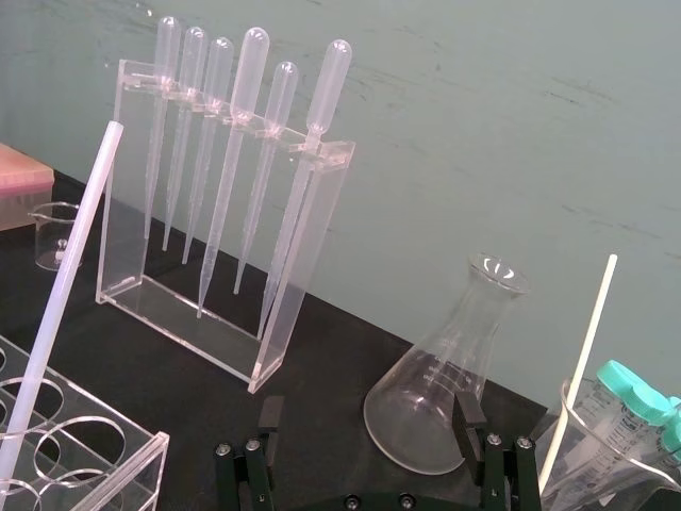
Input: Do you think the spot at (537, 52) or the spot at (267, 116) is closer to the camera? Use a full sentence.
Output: When the spot at (537, 52) and the spot at (267, 116) are compared by distance to the camera, the closer is the spot at (267, 116).
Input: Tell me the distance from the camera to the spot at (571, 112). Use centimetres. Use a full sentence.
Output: The distance between the lens and the spot at (571, 112) is 54.0 centimetres.
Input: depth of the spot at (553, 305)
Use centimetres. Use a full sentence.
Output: In camera coordinates, the spot at (553, 305) has a depth of 62.2 centimetres.
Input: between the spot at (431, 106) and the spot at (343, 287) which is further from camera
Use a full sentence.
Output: In this photo, of the spot at (431, 106) and the spot at (343, 287), the more distant one is the spot at (343, 287).
